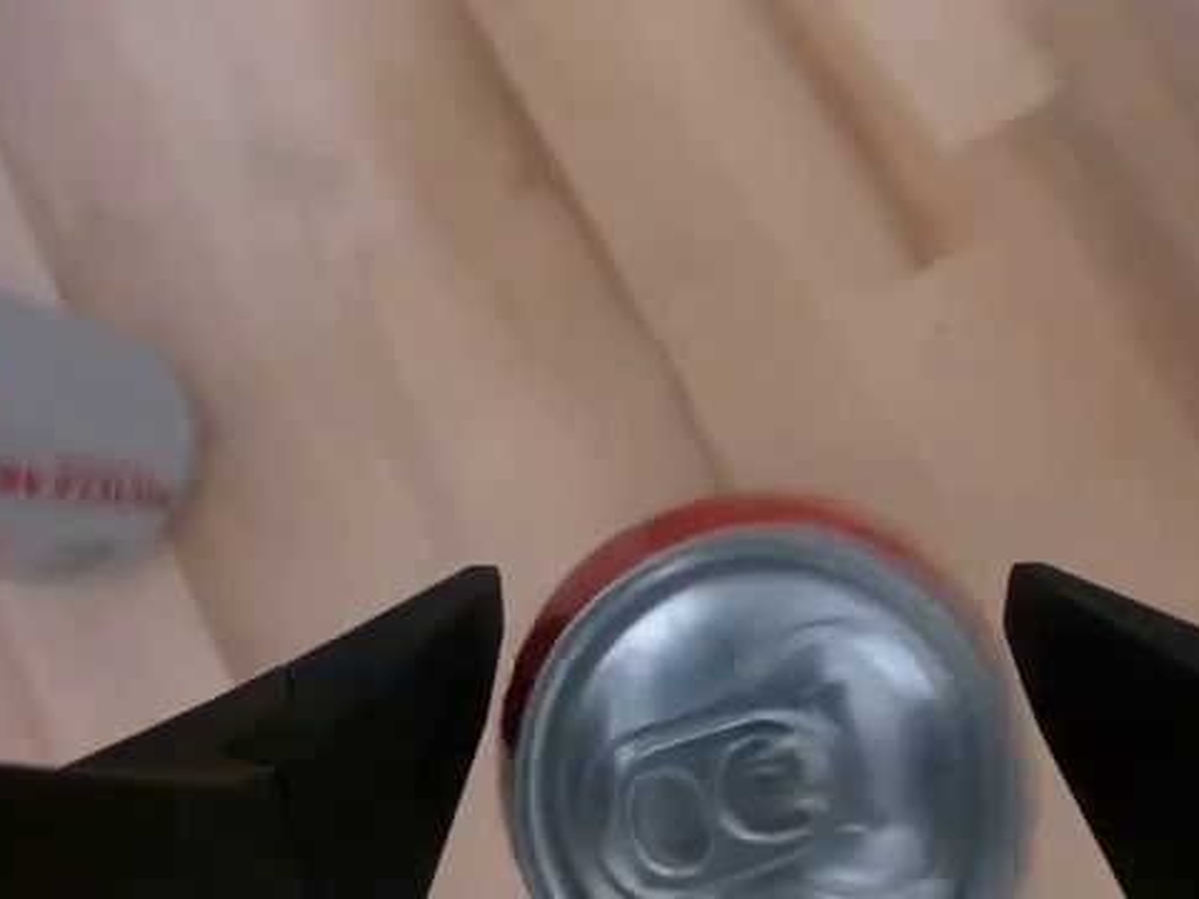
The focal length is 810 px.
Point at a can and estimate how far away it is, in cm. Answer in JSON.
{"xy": [41, 410], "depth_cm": 15.8}
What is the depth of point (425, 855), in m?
0.084
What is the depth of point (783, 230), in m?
0.220
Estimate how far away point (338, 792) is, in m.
0.066
